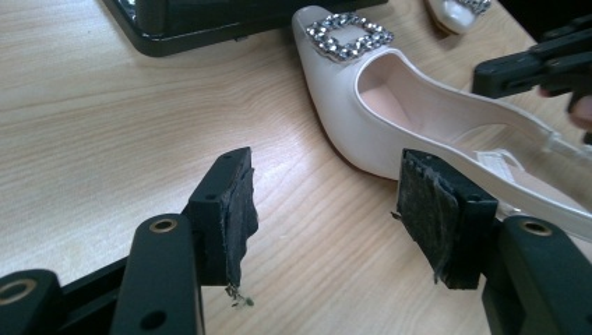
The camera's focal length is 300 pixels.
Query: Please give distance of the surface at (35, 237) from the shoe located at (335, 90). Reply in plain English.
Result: The distance separating the surface at (35, 237) and the shoe located at (335, 90) is roughly 167 mm.
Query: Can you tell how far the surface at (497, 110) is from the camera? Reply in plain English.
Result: The distance between the lens and the surface at (497, 110) is 181 mm.
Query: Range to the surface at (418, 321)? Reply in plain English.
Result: From the viewpoint of this photo, the surface at (418, 321) is 175 mm away.
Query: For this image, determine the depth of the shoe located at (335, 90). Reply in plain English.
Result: The shoe located at (335, 90) lies at roughly 189 mm from the camera.
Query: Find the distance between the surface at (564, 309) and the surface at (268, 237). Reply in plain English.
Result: A straight line from the surface at (564, 309) to the surface at (268, 237) would be 129 mm long.
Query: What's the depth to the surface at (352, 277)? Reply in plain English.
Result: The surface at (352, 277) sits 171 mm from the camera.
